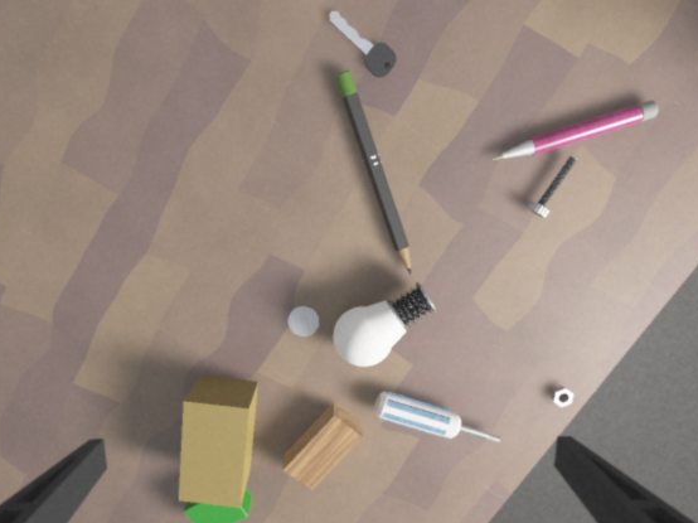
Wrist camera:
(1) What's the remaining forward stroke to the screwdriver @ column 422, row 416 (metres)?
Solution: About 0.230 m, forward only.
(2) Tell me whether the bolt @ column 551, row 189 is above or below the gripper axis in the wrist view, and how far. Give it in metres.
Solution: Moving 0.059 m up aligns it.
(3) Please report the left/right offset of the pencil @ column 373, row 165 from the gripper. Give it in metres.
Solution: 0.031 m right, roughly.
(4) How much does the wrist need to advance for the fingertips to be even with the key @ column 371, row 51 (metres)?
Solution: 0.242 m more.
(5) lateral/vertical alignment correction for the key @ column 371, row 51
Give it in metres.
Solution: Adjust 0.028 m right and 0.147 m up.
